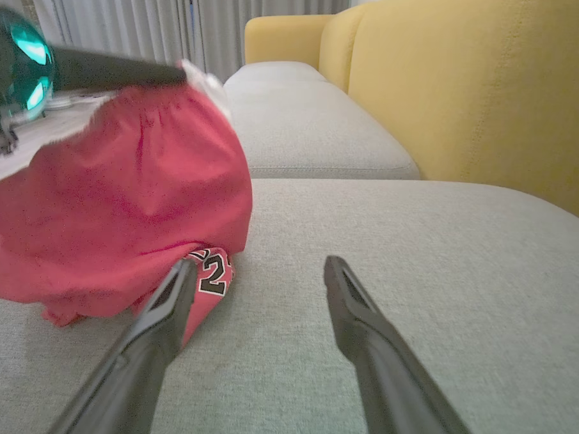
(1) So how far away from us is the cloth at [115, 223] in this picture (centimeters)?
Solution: The range from the camera to the cloth at [115, 223] is 18.2 cm.
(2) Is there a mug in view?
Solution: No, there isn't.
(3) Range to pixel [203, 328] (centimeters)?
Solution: Pixel [203, 328] is at a depth of 19.8 cm.
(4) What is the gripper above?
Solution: It is above a light grey upholstered seat, like a sofa.
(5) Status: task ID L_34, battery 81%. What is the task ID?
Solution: The task ID is L_34.
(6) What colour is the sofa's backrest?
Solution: Mustard yellow.
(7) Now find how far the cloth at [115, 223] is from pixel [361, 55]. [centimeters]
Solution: Measured in 3D, the distance from pixel [361, 55] to the cloth at [115, 223] is 136.4 cm.
